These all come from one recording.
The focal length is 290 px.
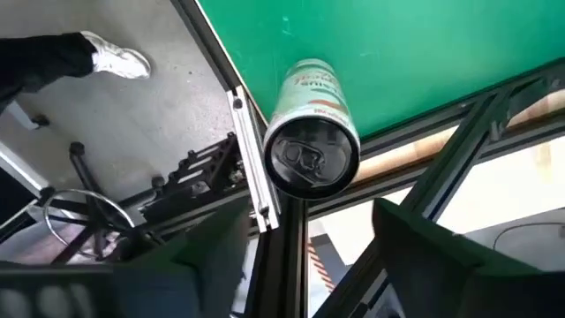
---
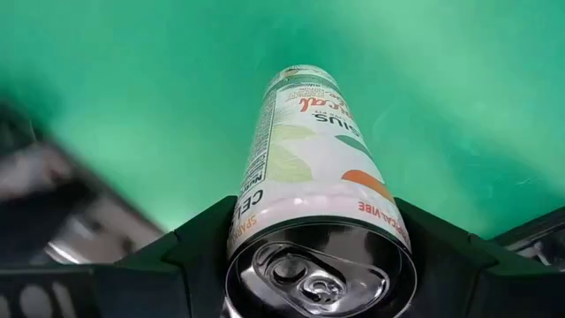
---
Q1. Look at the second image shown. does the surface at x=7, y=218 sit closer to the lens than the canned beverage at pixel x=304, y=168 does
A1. No.

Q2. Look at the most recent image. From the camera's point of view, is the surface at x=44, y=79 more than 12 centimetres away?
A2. Yes.

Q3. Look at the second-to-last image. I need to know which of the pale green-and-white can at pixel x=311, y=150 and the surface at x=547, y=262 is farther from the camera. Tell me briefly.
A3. the surface at x=547, y=262

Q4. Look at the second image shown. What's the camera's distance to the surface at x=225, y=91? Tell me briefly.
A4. Close to 26.0 centimetres.

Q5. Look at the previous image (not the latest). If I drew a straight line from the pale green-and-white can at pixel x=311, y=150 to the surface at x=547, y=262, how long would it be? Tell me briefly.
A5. Just about 40.4 centimetres.

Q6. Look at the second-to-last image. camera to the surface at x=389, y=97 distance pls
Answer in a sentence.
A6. It's roughly 27.9 centimetres from the lens.

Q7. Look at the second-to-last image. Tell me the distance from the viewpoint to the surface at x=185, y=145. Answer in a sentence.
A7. Its depth is about 133.0 centimetres.

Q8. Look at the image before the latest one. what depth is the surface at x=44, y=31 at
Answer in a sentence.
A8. I'd estimate 115.3 centimetres.

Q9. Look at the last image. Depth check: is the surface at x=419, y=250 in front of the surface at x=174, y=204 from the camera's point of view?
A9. Yes.

